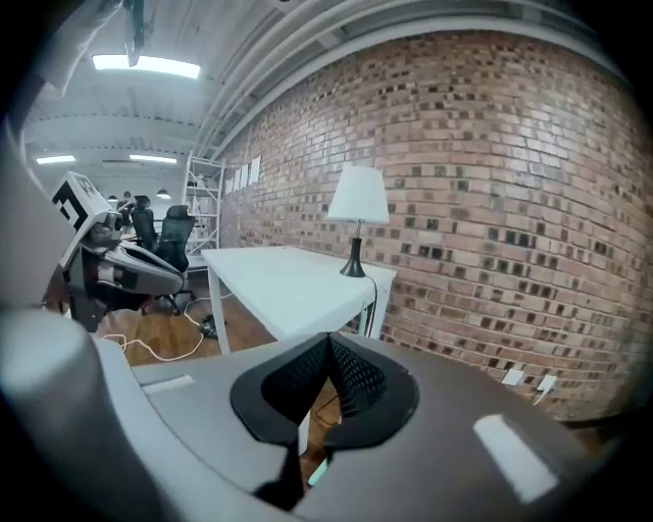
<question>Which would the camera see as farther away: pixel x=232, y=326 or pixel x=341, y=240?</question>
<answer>pixel x=232, y=326</answer>
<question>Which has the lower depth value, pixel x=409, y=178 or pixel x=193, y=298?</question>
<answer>pixel x=409, y=178</answer>
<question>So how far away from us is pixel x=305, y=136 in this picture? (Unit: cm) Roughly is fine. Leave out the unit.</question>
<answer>97</answer>
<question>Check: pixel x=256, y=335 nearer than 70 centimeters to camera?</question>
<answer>no</answer>
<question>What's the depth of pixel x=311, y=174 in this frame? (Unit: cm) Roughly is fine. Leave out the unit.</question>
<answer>96</answer>
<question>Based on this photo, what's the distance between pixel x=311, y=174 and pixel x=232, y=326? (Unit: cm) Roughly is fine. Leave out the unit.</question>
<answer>142</answer>
